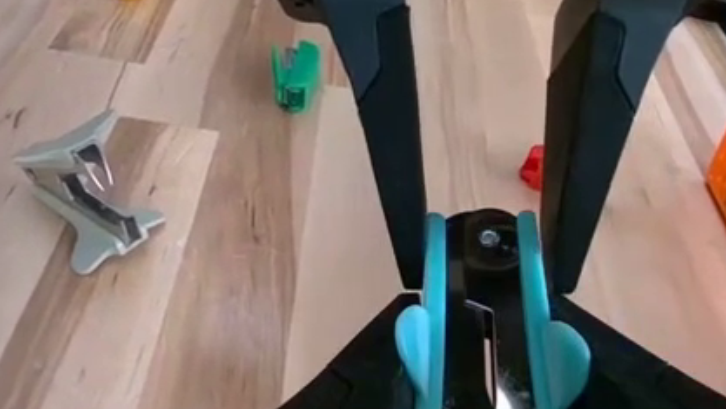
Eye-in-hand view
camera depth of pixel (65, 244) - 223 mm
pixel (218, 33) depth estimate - 324 mm
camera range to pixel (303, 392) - 69 mm
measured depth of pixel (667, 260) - 261 mm
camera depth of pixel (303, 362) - 203 mm
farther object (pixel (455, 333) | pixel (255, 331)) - pixel (255, 331)
